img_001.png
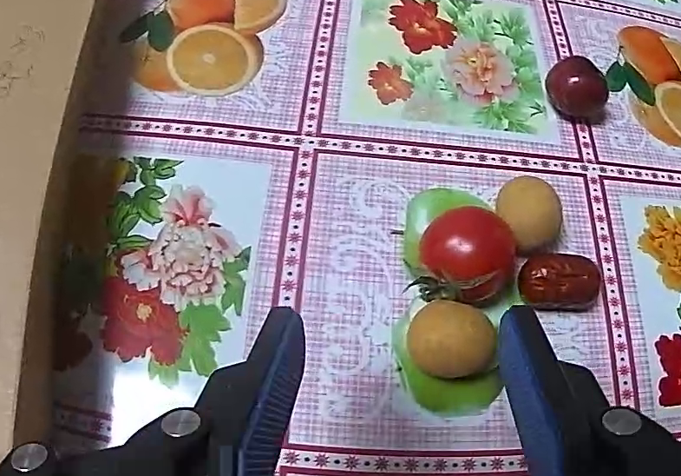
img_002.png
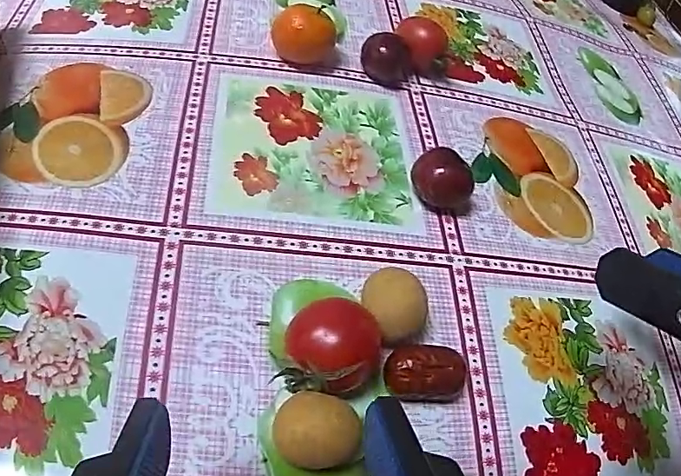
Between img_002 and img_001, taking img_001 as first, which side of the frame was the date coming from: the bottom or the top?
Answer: the top
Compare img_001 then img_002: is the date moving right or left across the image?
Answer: left
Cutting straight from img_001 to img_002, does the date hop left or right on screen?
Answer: left
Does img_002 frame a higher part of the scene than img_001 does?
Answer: yes
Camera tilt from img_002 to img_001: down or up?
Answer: down
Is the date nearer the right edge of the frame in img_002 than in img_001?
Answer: no
